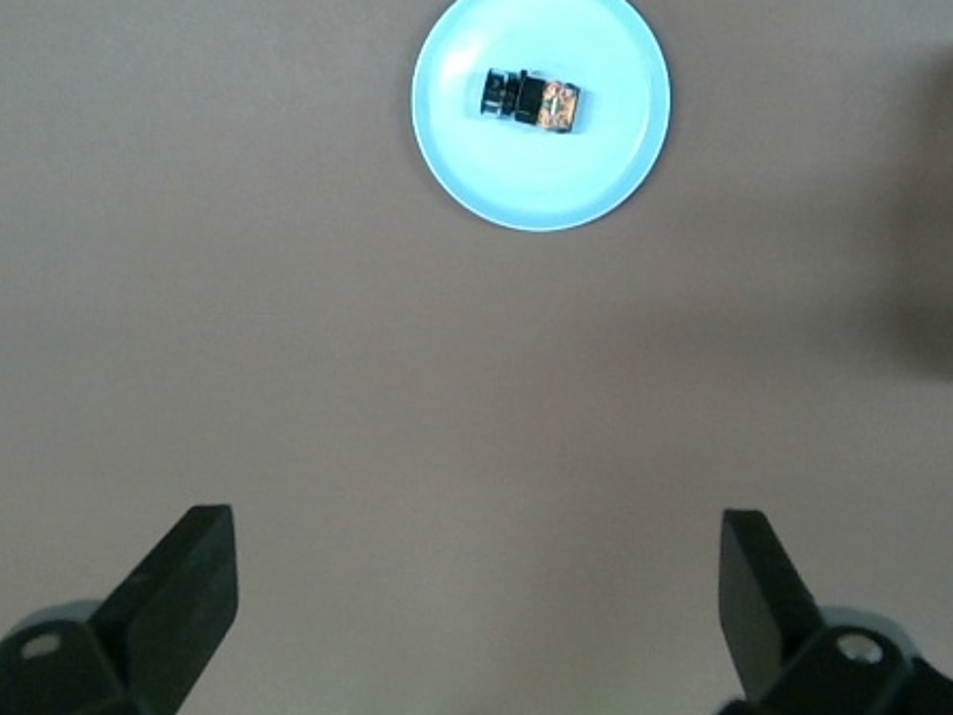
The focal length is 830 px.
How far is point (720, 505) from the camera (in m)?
0.657
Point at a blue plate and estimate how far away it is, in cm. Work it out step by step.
Location: (562, 26)
Endpoints: (413, 101), (669, 101)
Span in the image = 669 - 413 = 256 px
Actual span: about 18.4 cm
Distance = focal length * actual span / span in the image = 830 * 18.4 / 256 = 59.7 cm
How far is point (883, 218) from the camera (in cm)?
61.8
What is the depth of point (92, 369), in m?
0.648
